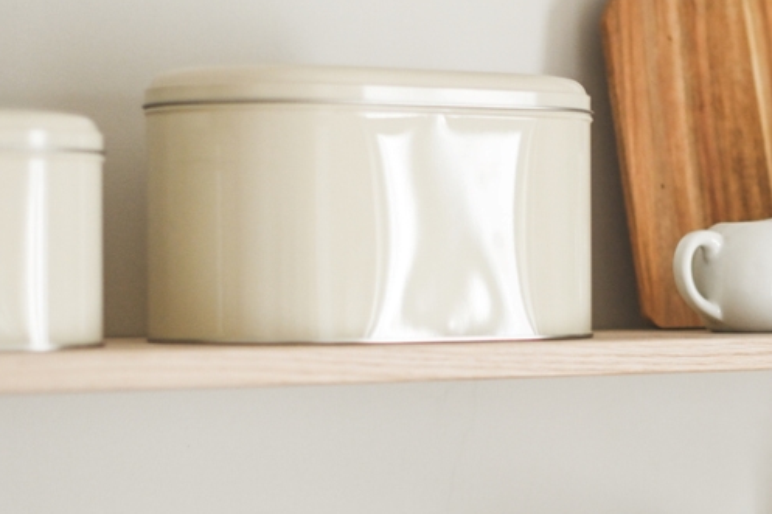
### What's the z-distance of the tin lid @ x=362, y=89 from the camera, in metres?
Close to 1.545 metres.

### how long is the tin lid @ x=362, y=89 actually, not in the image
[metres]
My estimate is 0.245 metres.

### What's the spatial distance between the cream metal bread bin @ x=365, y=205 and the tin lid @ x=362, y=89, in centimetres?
roughly 6.4 centimetres

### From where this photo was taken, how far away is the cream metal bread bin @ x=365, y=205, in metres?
Approximately 1.550 metres.

